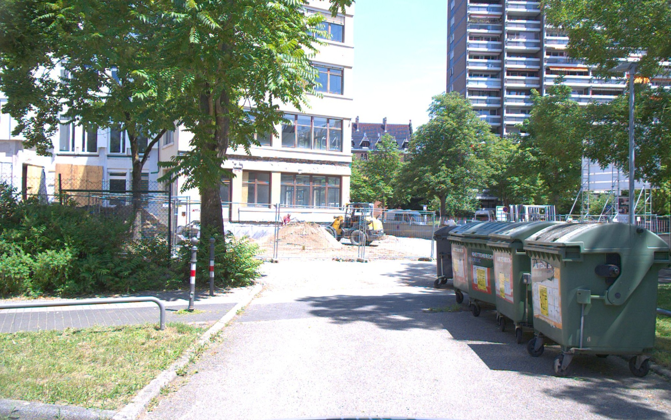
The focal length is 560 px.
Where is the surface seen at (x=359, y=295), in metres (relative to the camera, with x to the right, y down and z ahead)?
(0.37, 1.74, 11.56)

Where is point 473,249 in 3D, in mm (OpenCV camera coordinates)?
(2123, 654, 9055)

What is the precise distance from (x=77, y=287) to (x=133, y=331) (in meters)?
3.83

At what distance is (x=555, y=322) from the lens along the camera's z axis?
5846mm

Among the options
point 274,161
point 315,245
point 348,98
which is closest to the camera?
point 315,245

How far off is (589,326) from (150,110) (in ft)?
27.4

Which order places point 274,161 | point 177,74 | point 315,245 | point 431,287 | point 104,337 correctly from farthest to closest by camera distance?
1. point 274,161
2. point 315,245
3. point 431,287
4. point 177,74
5. point 104,337

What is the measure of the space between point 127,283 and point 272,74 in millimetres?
4681

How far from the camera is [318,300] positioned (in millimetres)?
10629

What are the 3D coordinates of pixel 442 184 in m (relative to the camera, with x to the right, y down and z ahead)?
(9.22, -1.88, 51.11)

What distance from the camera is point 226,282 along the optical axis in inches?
460

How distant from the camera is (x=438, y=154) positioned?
171 feet

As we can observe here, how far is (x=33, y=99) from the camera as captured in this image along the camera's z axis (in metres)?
11.1

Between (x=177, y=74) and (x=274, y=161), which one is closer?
(x=177, y=74)

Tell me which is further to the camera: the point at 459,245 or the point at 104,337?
the point at 459,245

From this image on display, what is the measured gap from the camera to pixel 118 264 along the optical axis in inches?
427

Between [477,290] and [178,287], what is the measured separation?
5.76 metres

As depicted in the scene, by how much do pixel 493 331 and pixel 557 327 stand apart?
2095mm

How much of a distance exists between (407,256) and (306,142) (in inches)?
1093

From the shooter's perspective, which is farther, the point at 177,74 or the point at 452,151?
the point at 452,151

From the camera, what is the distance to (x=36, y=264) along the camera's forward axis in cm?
997

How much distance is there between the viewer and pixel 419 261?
908 inches

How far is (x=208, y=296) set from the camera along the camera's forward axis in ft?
34.4
